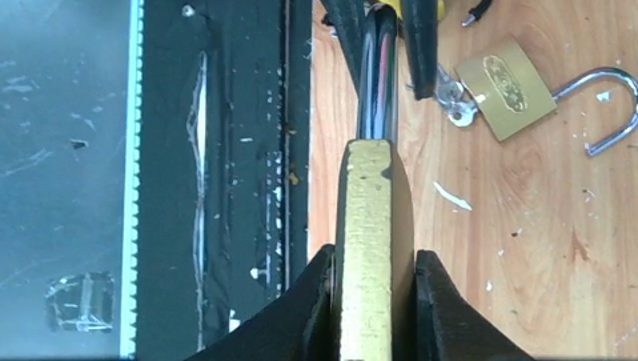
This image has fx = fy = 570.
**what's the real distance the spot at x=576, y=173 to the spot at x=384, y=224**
It's about 0.341 meters.

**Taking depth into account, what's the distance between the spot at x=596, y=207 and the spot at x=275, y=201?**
roughly 0.242 meters

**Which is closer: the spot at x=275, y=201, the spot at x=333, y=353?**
The spot at x=333, y=353 is nearer the lens.

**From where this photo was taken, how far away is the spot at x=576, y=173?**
Approximately 0.399 meters.

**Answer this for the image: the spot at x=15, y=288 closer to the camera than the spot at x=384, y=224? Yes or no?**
no

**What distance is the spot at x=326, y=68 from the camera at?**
Maybe 0.458 meters.

